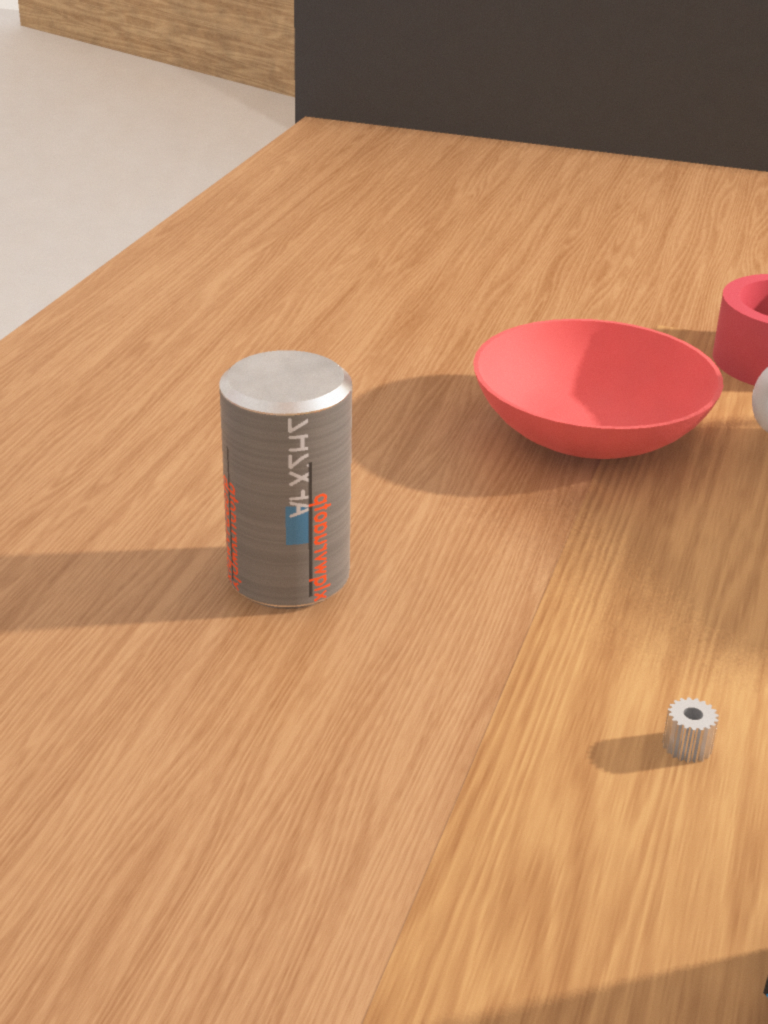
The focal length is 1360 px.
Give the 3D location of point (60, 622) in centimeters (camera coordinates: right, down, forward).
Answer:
(-16.7, 5.7, 70.1)

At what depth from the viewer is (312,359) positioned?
0.692m

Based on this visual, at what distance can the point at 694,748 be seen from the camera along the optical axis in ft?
2.033

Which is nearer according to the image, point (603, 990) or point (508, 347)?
point (603, 990)

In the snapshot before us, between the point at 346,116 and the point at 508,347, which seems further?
the point at 346,116

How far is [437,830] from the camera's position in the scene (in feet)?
1.913

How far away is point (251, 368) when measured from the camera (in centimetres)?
68.2

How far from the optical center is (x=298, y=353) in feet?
2.290

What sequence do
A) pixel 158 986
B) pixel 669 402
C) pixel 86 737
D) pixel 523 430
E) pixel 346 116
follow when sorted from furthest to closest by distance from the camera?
1. pixel 346 116
2. pixel 669 402
3. pixel 523 430
4. pixel 86 737
5. pixel 158 986

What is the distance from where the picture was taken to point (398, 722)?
64.2 cm

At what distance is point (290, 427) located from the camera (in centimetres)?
65.5

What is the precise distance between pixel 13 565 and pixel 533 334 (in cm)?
38.5

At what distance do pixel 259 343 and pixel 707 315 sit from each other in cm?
34.9

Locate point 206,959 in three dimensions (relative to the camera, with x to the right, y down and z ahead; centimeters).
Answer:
(-6.8, 17.2, 52.2)

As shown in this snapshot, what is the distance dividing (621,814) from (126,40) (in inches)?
195.91

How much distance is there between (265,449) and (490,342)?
281mm

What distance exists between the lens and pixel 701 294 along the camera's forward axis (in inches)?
42.96
